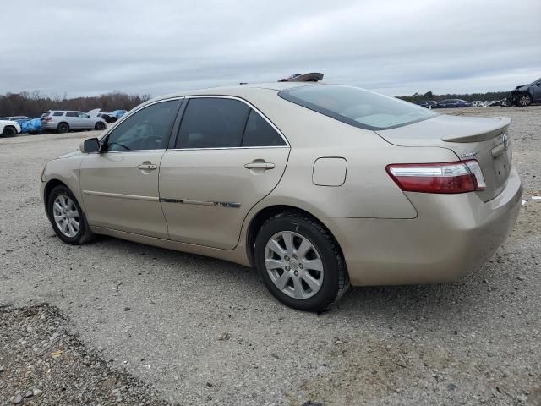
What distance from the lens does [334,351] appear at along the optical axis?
108 inches

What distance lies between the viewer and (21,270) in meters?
4.44

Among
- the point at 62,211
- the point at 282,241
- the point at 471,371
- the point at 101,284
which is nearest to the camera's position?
the point at 471,371

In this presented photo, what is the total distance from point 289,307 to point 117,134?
244 cm

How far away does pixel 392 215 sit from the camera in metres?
2.70

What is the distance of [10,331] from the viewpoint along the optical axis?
325 cm

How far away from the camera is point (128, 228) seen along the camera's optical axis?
433 cm

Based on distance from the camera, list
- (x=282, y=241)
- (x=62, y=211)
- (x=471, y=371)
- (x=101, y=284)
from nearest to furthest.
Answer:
(x=471, y=371), (x=282, y=241), (x=101, y=284), (x=62, y=211)

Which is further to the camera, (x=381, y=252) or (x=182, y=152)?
(x=182, y=152)

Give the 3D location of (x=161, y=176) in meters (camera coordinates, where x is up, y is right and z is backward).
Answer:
(0.22, -0.90, -3.86)

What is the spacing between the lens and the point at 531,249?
401 centimetres

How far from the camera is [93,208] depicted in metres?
4.64

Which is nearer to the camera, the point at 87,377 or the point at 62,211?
the point at 87,377

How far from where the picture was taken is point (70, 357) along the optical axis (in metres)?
2.88

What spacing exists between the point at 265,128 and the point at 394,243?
1.24m

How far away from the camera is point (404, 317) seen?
3.09 metres

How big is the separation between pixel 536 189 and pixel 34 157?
15001 millimetres

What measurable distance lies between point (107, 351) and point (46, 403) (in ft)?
1.63

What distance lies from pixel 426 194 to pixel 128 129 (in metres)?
2.94

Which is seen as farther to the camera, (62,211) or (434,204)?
(62,211)

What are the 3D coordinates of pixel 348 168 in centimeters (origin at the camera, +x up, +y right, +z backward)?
(21, 47, -282)

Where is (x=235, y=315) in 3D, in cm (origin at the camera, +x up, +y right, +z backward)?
(-79, -25, -329)

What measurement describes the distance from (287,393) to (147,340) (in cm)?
107
